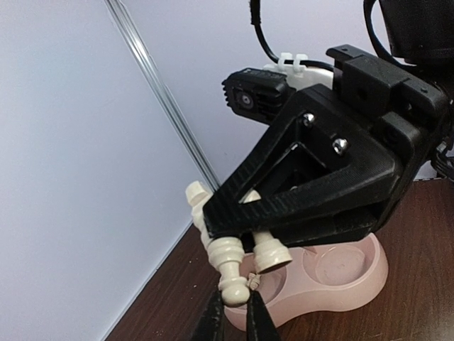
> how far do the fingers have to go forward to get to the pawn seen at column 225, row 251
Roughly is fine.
10 millimeters.
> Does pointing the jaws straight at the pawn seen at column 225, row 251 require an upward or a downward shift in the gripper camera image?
Up.
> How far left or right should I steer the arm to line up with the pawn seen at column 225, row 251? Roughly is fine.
4 millimeters left.
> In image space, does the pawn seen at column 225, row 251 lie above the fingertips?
Yes.
